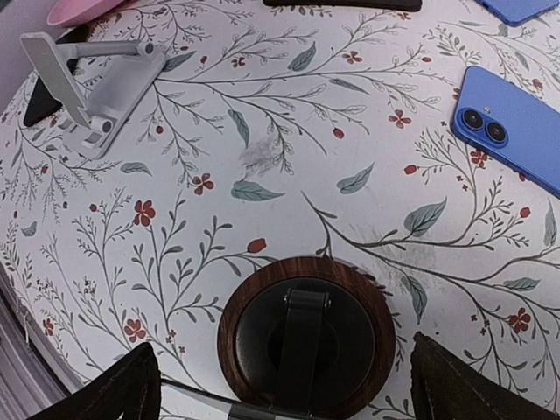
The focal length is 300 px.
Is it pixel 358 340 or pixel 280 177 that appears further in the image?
pixel 280 177

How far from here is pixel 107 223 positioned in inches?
7.40

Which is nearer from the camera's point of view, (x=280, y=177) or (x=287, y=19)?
(x=280, y=177)

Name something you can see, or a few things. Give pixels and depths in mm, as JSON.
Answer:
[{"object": "round wooden-rimmed stand", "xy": [354, 350], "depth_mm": 129}]

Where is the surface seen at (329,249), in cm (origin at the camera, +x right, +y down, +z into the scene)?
(2.6, 2.3, 15.9)

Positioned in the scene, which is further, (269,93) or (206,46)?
(206,46)

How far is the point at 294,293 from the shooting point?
0.432ft

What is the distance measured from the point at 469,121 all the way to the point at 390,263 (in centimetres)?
10.3

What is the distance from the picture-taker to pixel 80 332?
0.166 m

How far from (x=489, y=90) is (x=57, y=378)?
1.263ft

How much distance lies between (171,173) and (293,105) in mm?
93

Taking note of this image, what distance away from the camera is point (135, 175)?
0.642ft

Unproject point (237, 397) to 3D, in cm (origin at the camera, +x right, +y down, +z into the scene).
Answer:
(-2.4, 10.4, 14.0)

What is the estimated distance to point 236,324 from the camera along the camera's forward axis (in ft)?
0.477

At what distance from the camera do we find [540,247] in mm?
135

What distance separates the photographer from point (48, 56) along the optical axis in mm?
136

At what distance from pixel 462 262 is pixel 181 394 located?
0.178m

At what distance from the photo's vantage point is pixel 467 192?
15.5cm
